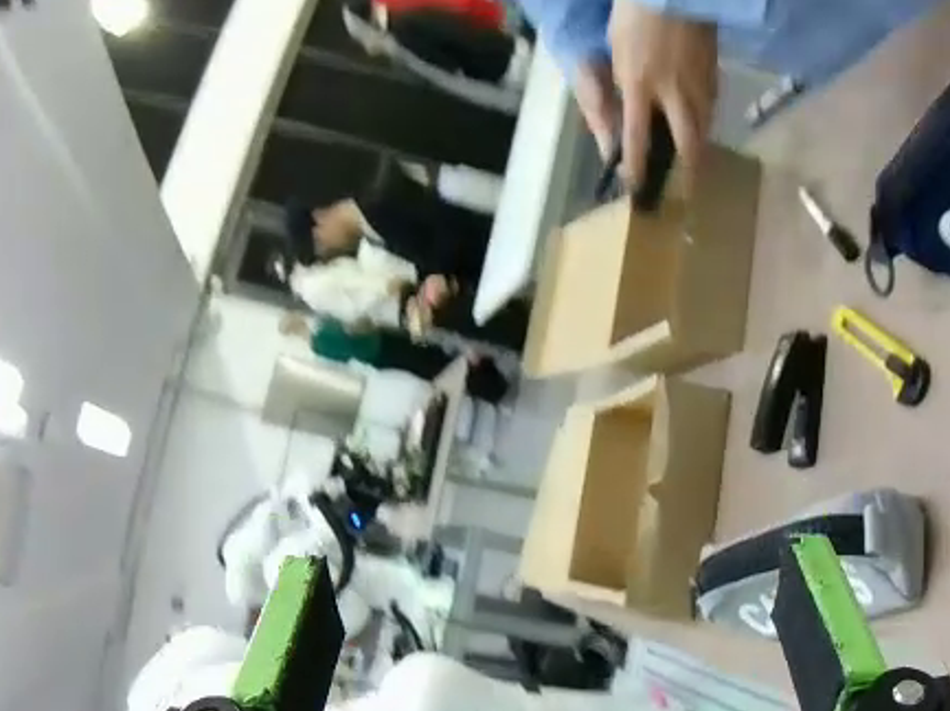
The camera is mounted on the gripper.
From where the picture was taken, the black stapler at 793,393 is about 670 millimetres away.
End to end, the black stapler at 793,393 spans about 100 millimetres.
